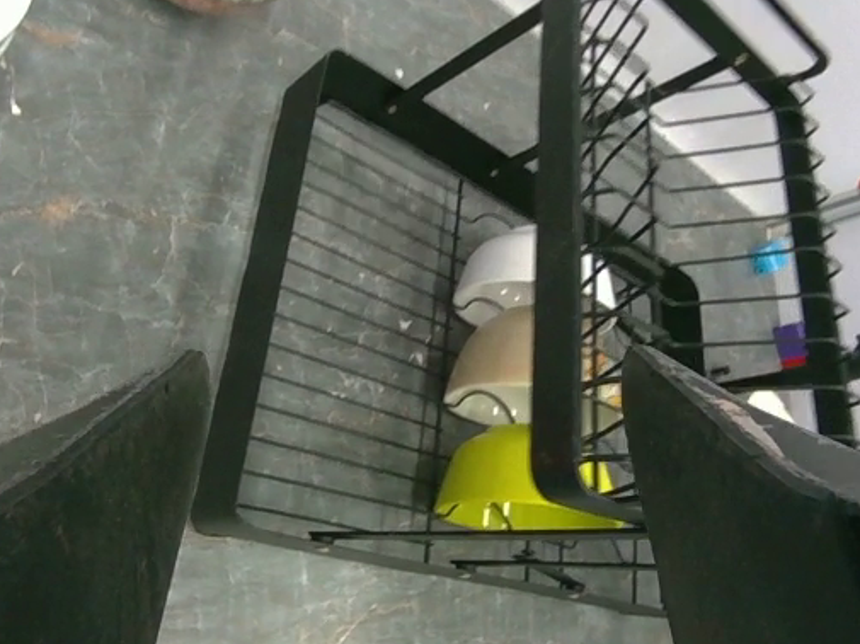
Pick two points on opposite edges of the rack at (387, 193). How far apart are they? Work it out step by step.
Actual size ≈ 30.6 cm
Opposite edges: (268, 176), (830, 282)
Size in pixels = sqrt((830 - 268)^2 + (282 - 176)^2) = 572 px
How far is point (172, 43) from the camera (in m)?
0.447
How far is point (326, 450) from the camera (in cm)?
44.0
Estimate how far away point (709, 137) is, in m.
0.876
